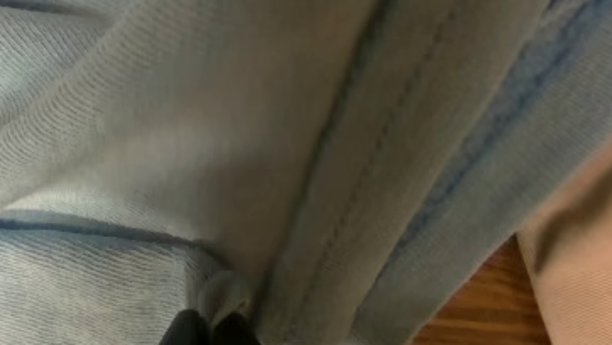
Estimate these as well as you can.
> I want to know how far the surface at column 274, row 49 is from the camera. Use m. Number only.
0.082
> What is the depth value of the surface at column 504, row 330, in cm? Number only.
11.6
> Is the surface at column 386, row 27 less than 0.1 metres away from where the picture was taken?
yes
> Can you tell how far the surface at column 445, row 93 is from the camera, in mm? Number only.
87
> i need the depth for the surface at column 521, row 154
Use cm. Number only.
9.2
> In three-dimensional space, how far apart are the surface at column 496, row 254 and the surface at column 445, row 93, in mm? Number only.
37
